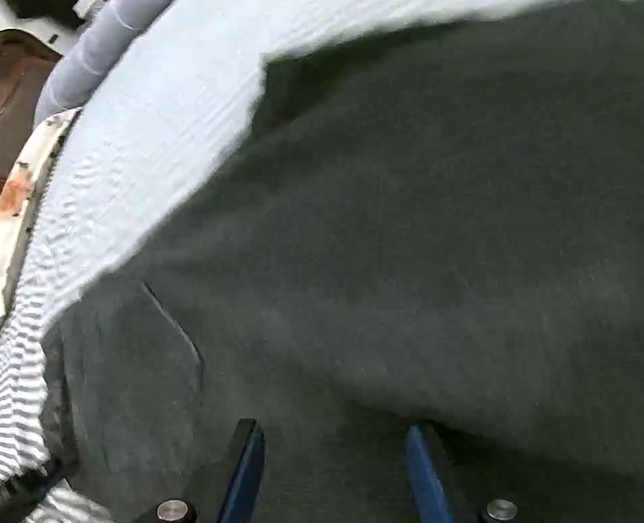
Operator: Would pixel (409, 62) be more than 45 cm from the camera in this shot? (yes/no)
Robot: No
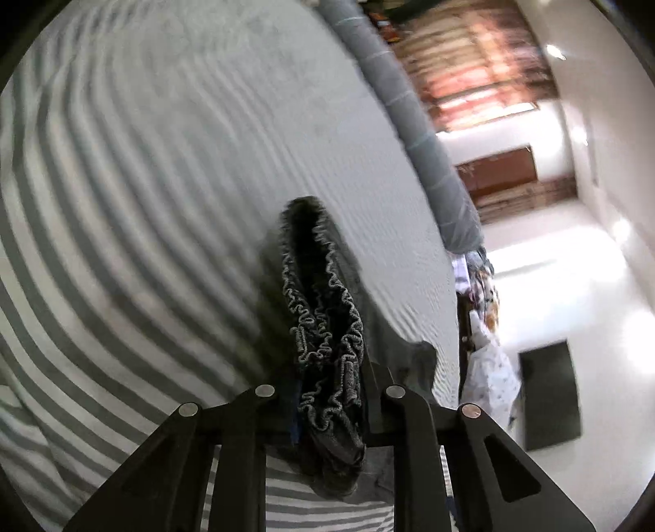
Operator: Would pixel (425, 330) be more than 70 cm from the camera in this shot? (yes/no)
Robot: No
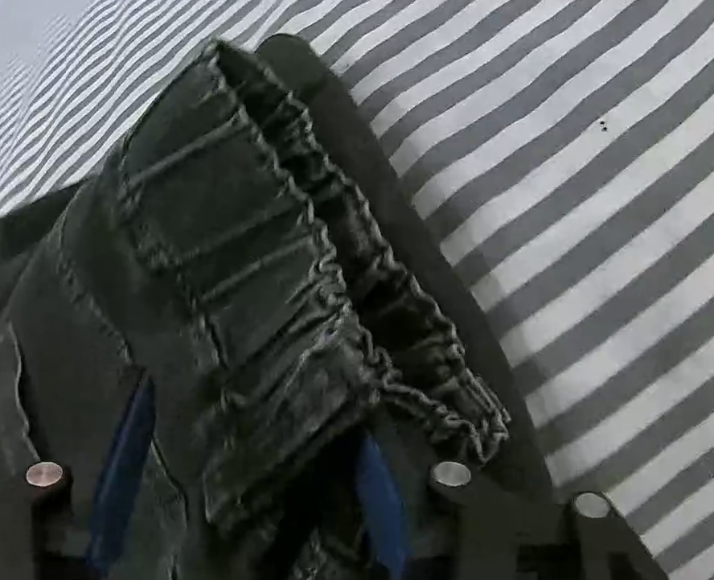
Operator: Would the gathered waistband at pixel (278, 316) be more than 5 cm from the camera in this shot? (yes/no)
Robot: Yes
